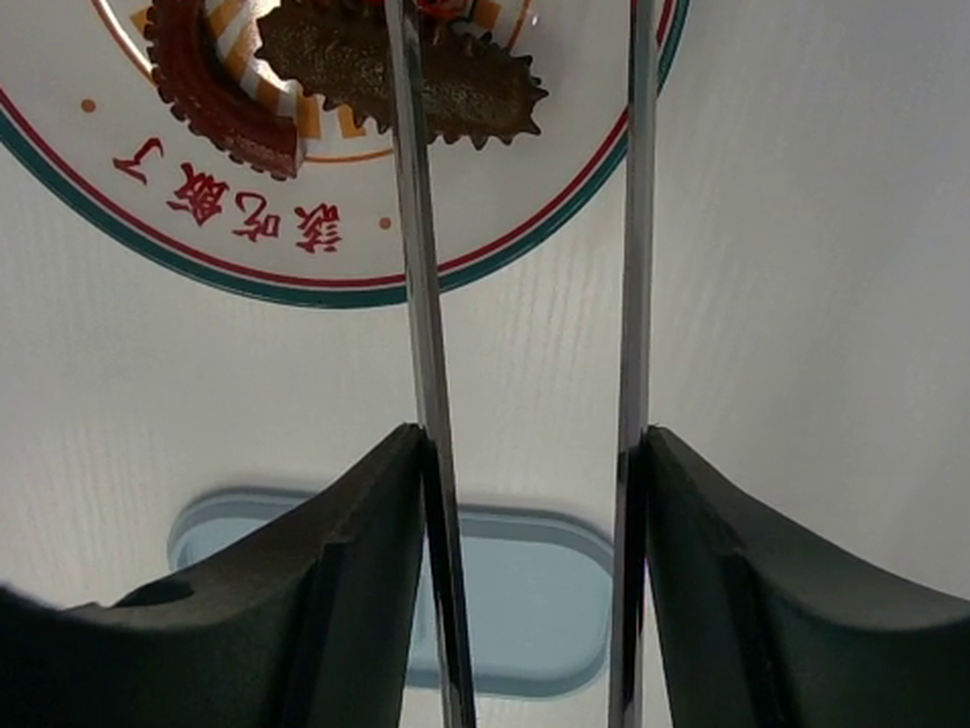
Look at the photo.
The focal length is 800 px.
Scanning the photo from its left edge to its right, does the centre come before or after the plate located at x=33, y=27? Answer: after
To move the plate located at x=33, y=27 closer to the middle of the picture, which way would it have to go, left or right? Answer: right
